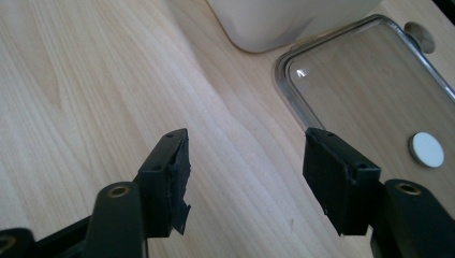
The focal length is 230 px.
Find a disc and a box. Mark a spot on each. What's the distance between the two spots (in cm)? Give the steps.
Disc: at (426, 148), depth ≈ 23.1 cm
Box: at (284, 18), depth ≈ 17.0 cm
Difference in the image plane ≈ 18.6 cm
Depth difference = 23.1 - 17.0 = 6.1 cm
Total distance = √(difference in the image plane² + depth difference²) = √(18.6² + 6.1²) = 19.6 cm
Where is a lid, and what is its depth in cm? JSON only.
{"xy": [364, 81], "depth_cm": 24.3}
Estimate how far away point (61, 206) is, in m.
0.139
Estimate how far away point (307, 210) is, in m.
0.180
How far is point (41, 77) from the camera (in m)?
0.161
